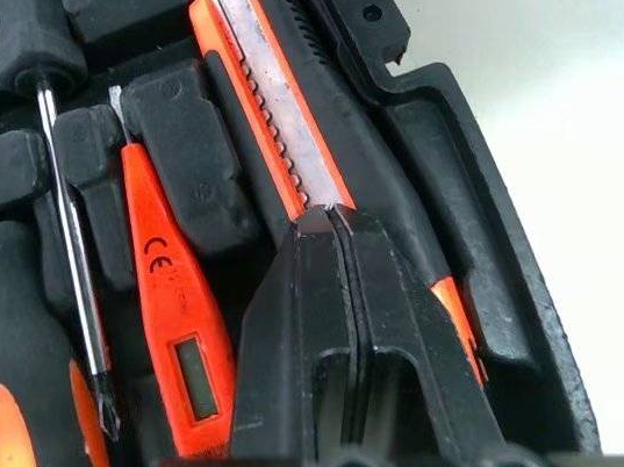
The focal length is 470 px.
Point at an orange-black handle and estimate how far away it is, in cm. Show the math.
Position in the image: (188, 340)
Endpoints: (142, 309), (210, 291)
Span in the image = sqrt((210 - 142)^2 + (309 - 291)^2) = 70 px
Real span ≈ 1.5 cm
Distance from the camera = focal length * real span / span in the image = 470 * 1.5 / 70 = 10.1 cm
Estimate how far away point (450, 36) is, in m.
0.13
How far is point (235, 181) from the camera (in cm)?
10.9
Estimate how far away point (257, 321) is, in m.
0.07
